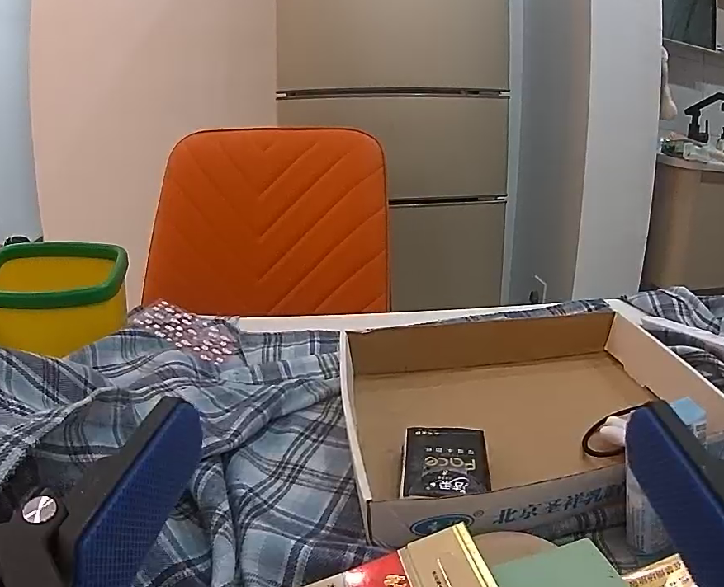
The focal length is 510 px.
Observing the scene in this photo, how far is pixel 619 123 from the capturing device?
1.16 metres

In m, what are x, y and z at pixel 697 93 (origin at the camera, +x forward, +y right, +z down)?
(1.541, 1.296, -0.765)

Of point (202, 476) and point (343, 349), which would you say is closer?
point (202, 476)

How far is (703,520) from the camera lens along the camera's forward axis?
0.07 meters

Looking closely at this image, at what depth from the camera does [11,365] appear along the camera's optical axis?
8.38 inches

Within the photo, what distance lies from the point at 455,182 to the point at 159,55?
3.377ft

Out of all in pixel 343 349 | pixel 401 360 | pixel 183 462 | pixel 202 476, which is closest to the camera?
pixel 183 462

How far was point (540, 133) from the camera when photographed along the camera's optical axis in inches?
56.79

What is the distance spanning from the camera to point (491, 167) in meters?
1.10

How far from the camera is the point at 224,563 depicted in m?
0.20

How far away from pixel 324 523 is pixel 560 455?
6.09 inches

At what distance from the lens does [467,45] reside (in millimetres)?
996

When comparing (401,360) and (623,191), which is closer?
(401,360)

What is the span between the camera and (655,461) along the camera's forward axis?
0.09 m

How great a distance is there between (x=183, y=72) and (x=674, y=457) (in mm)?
1639

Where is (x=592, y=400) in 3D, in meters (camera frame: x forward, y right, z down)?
(0.352, 0.173, 0.084)

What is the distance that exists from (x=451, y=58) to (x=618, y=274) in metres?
0.78
